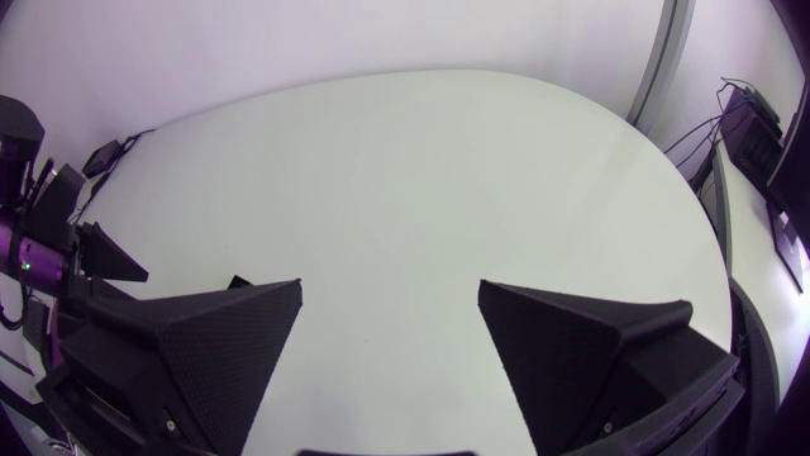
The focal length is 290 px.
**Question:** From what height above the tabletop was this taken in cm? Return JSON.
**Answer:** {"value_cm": 32.3}

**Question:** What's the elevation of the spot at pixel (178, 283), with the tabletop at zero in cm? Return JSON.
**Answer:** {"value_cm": 0.0}

